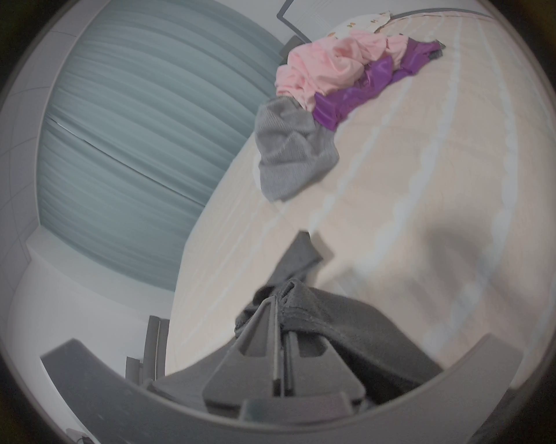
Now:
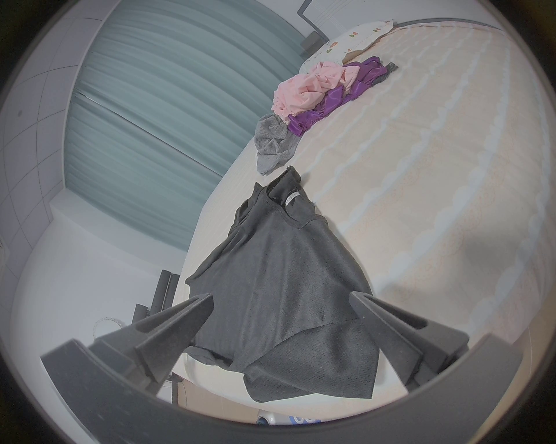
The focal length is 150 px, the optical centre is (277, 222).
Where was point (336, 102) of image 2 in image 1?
[387, 78]
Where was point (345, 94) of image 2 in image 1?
[395, 69]
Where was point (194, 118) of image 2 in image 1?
[168, 141]
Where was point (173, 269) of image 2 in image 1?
[161, 314]
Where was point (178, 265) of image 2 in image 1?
[167, 309]
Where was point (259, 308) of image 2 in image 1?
out of view
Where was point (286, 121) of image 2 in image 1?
[308, 106]
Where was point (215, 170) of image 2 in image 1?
[195, 199]
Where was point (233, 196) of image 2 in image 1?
[222, 235]
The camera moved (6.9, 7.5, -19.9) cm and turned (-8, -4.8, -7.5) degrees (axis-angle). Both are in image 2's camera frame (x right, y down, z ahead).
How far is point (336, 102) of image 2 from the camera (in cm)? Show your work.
Match in image 1: (387, 78)
Lens distortion: too large to triangulate
Estimated depth ≈ 29.5 cm
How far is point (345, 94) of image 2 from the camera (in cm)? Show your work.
Match in image 1: (395, 69)
Lens distortion: too large to triangulate
Estimated depth ≈ 27.9 cm
